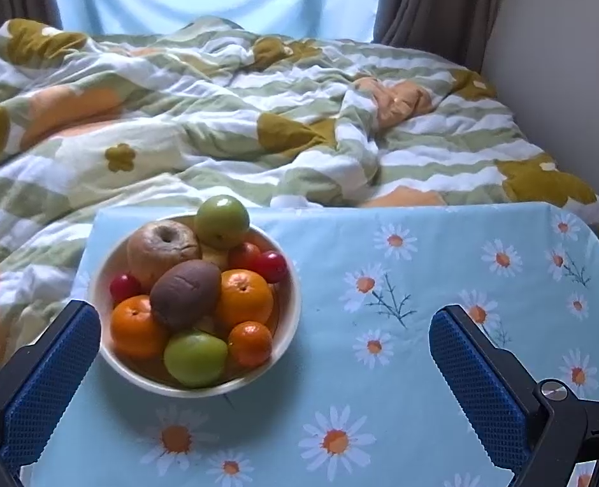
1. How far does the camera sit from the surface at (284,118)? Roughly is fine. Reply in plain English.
The distance between the lens and the surface at (284,118) is 82 centimetres.
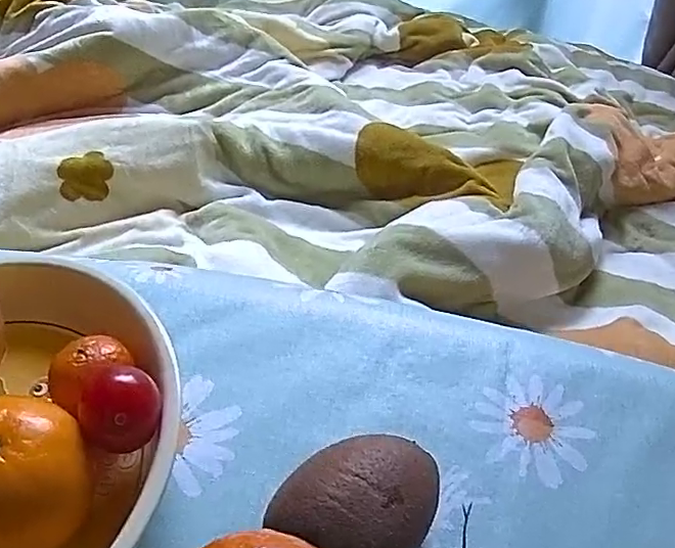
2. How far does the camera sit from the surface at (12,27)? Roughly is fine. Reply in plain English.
The distance between the lens and the surface at (12,27) is 83 centimetres.
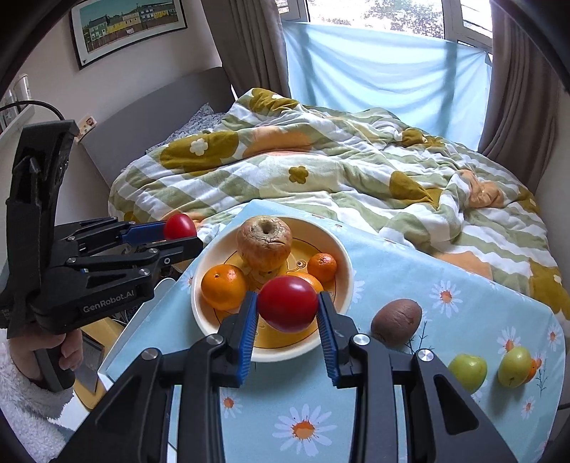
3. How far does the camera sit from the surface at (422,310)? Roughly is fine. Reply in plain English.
The distance between the lens and the surface at (422,310) is 23 centimetres.
